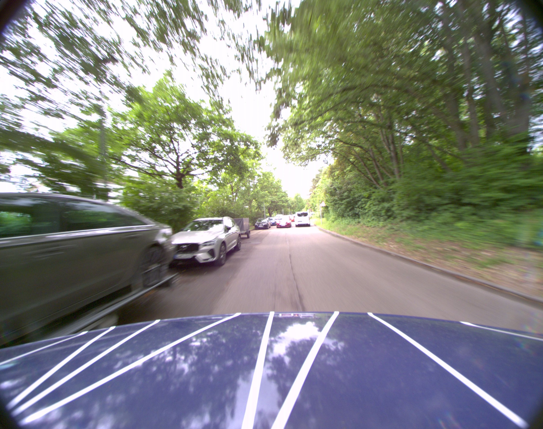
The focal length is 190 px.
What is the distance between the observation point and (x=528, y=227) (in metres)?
4.95

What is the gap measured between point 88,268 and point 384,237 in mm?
10818

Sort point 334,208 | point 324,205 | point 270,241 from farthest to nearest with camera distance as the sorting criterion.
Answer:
point 324,205 → point 334,208 → point 270,241

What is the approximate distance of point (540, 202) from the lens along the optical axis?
5022 millimetres

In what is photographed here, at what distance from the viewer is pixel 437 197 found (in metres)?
7.86

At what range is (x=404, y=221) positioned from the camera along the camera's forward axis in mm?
9939

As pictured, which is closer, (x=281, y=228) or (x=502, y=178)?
(x=502, y=178)

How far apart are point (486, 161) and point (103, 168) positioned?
1194cm

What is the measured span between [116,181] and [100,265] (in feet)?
12.8

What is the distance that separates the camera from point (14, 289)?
1.51 meters

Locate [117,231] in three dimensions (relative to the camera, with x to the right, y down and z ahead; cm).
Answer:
(-224, 22, 274)

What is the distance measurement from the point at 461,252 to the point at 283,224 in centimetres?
1998

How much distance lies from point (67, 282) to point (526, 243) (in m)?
7.92

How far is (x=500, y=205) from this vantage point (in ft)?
21.4

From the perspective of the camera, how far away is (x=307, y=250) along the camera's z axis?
30.7 feet

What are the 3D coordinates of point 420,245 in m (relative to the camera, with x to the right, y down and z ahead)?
(5.50, 1.07, 7.09)

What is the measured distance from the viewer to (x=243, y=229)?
44.2 ft

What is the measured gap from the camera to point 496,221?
5.75 m

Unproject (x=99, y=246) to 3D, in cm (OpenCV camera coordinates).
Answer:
(-214, 37, 235)

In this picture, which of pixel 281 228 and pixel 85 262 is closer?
pixel 85 262

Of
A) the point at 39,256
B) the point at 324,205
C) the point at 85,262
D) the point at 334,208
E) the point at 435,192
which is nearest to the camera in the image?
the point at 39,256

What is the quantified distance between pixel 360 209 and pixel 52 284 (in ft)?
56.3

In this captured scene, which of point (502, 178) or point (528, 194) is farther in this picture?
point (528, 194)
